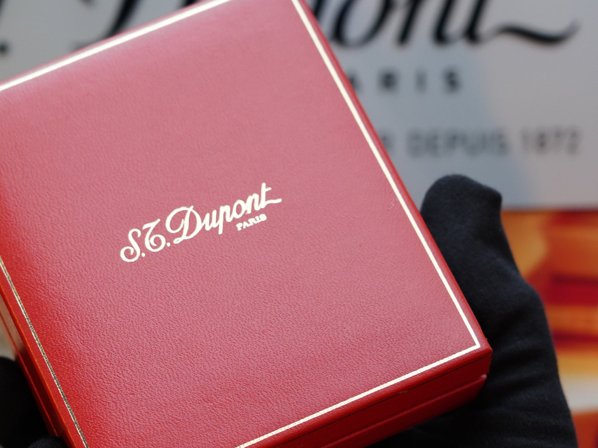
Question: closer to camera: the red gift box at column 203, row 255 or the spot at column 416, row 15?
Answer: That's the red gift box at column 203, row 255.

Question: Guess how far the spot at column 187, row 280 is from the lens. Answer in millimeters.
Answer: The camera is 261 millimeters from the spot at column 187, row 280.

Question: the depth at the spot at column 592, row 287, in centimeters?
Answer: It's about 37.0 centimeters away.

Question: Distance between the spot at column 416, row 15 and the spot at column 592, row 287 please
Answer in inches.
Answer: ~4.4 inches

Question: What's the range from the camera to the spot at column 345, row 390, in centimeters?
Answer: The camera is 25.6 centimeters from the spot at column 345, row 390.

